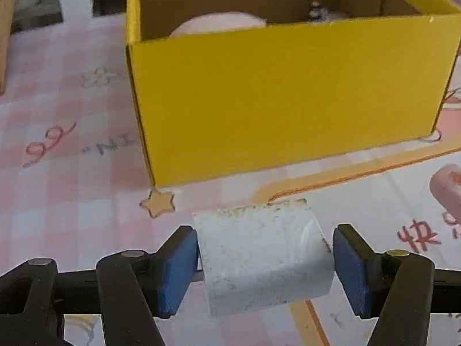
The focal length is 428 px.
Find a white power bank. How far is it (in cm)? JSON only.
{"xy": [263, 255], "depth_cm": 14.6}
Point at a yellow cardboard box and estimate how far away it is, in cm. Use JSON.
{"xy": [290, 85], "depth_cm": 27.6}
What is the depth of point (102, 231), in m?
0.271
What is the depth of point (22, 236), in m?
0.260
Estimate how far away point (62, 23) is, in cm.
51.1
